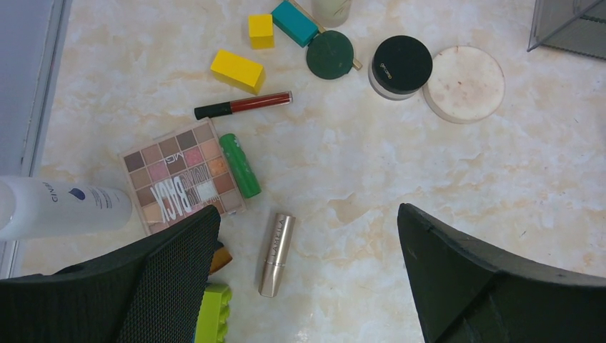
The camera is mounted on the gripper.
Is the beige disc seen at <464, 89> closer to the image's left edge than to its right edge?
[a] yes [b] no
[b] no
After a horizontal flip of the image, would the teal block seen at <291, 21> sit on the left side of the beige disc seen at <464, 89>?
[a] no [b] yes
[a] no
